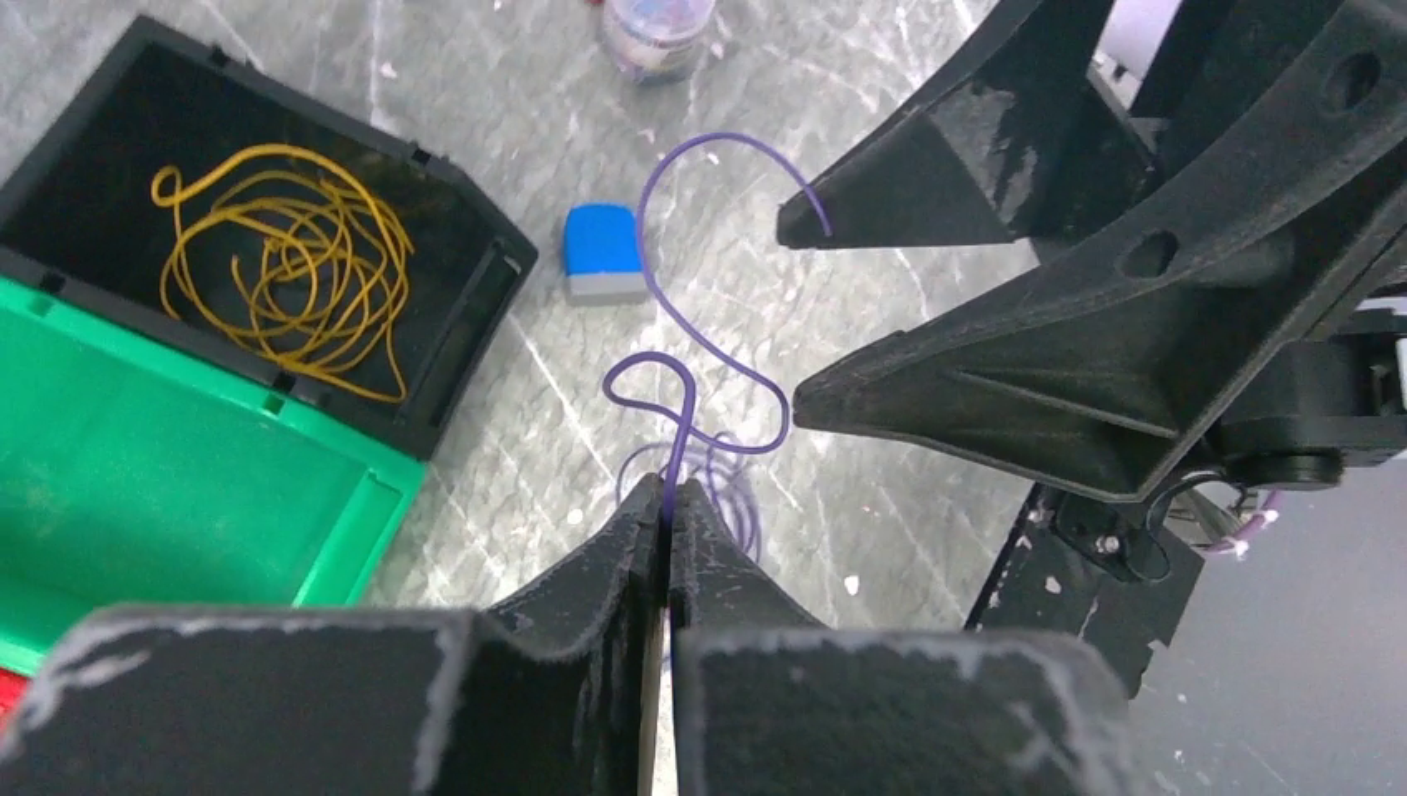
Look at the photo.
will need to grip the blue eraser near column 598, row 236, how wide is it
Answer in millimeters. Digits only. 39
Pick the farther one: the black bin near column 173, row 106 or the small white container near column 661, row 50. small white container
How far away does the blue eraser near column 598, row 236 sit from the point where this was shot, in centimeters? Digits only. 38
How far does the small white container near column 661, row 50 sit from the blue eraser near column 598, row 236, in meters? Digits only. 0.11
